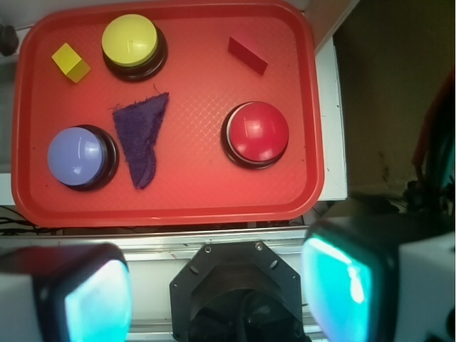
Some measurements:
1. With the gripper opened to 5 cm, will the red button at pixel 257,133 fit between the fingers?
nope
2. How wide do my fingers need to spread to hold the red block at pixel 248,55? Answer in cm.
3.0 cm
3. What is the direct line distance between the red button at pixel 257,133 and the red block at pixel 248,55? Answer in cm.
10.8 cm
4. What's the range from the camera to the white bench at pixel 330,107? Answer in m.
0.328 m
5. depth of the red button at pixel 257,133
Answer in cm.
28.2 cm
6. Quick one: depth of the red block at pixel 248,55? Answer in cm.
30.2 cm
